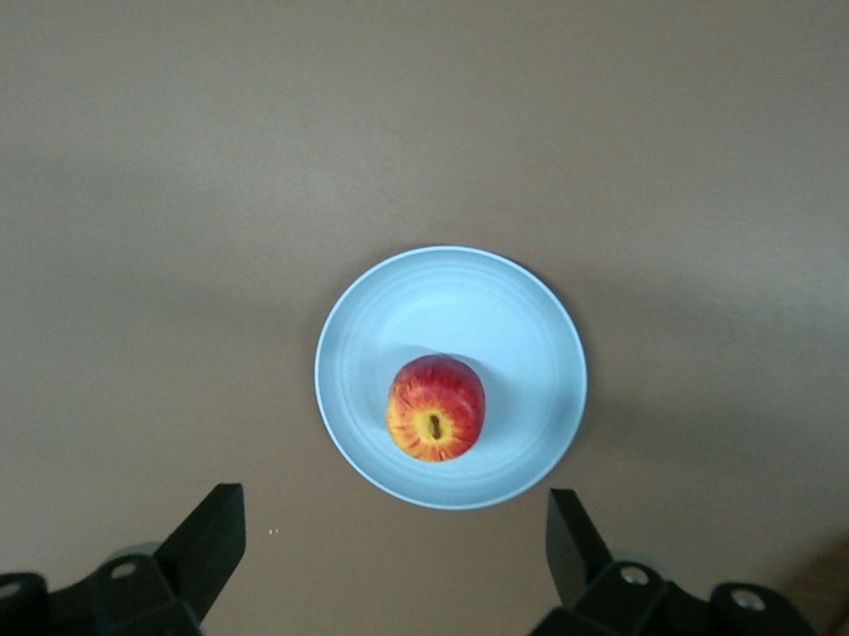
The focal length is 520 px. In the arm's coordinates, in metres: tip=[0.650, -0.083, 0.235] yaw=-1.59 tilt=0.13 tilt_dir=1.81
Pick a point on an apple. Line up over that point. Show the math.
Apple: pixel (438, 403)
Spot straight below the gripper: (445, 386)
Gap right in the picture ~ -0.005 m
Gap up in the picture ~ -0.010 m
Picture right, in the arm's axes = (cos(yaw), sin(yaw)) = (cos(-1.59), sin(-1.59)) = (-0.019, -1.000)
Picture up, in the arm's axes = (-sin(yaw), cos(yaw)) = (1.000, -0.019)
Move = gap right * picture right + gap up * picture up = -0.005 * (-0.019, -1.000) + (-0.010) * (1.000, -0.019) = (-0.010, 0.005) m
Goal = tip + move = (0.650, -0.083) + (-0.010, 0.005) = (0.640, -0.078) m
Length of the move = sqrt((-0.010)**2 + 0.005**2) = 0.011 m
Lined up to begin with (within 0.02 m)? 0.011 < 0.02, so yes
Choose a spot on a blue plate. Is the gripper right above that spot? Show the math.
Blue plate: pixel (464, 304)
Spot straight below the gripper: (445, 386)
Gap right in the picture ~ 0.010 m
Gap up in the picture ~ 0.050 m
Picture right, in the arm's axes = (cos(yaw), sin(yaw)) = (cos(-1.59), sin(-1.59)) = (-0.019, -1.000)
Picture up, in the arm's axes = (-sin(yaw), cos(yaw)) = (1.000, -0.019)
Move = gap right * picture right + gap up * picture up = 0.010 * (-0.019, -1.000) + 0.050 * (1.000, -0.019) = (0.050, -0.011) m
Goal = tip + move = (0.650, -0.083) + (0.050, -0.011) = (0.700, -0.094) m
Length of the move = sqrt(0.050**2 + (-0.011)**2) = 0.051 m
Lined up (within 0.02 m)? 0.051 >= 0.02, so no
